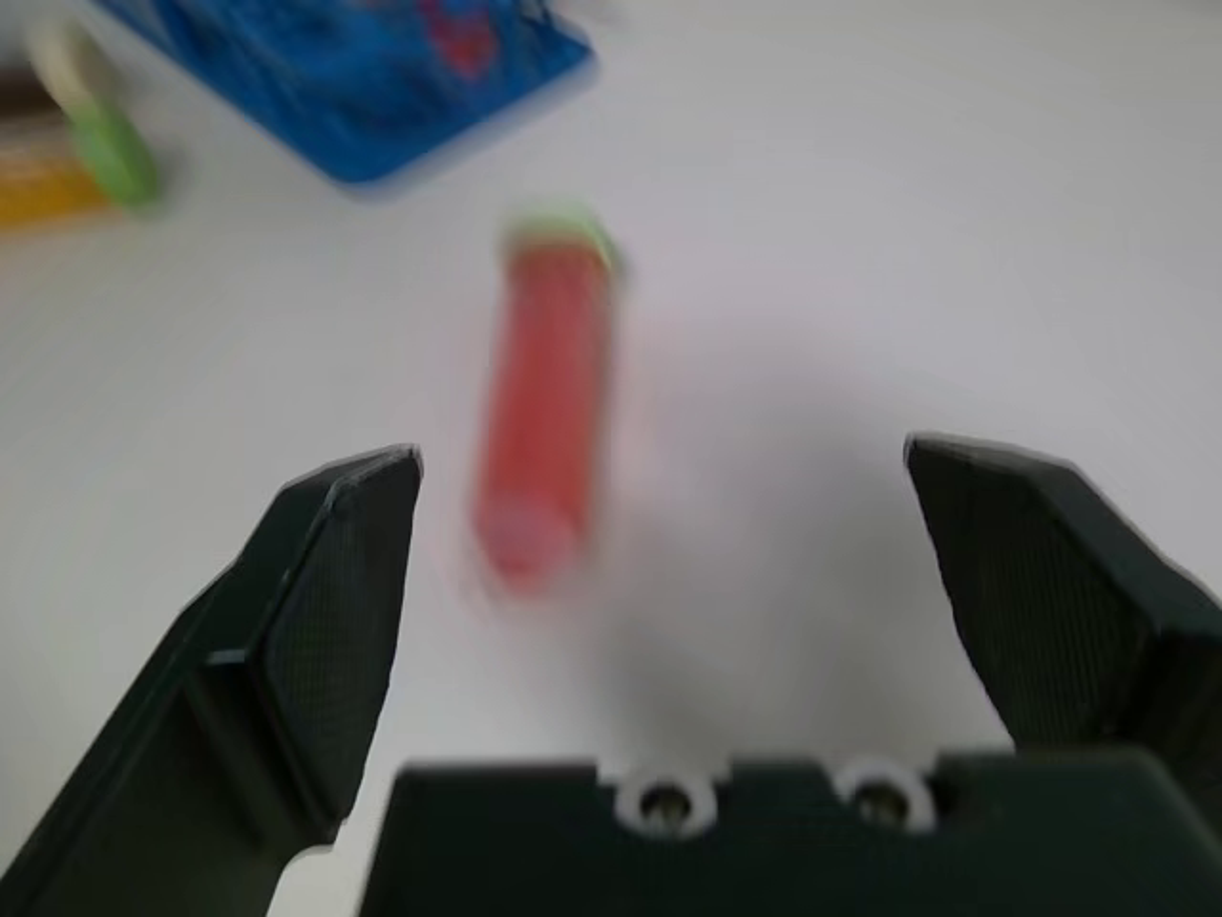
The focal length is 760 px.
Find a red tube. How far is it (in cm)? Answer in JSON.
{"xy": [547, 396], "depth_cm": 19.3}
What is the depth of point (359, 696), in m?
0.077
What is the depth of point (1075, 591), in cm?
6.9
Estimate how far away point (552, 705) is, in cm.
16.6
